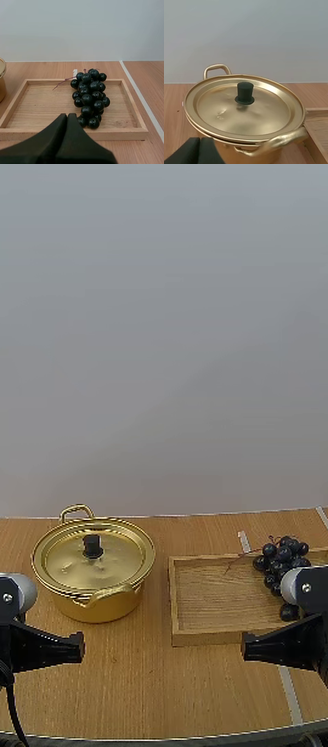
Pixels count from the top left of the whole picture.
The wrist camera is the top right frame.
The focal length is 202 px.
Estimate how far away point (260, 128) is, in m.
0.246
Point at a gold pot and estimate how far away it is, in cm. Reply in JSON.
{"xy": [241, 122], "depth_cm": 25.2}
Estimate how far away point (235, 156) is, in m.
0.245
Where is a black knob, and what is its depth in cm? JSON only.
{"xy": [244, 92], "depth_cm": 27.2}
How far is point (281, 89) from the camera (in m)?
0.328
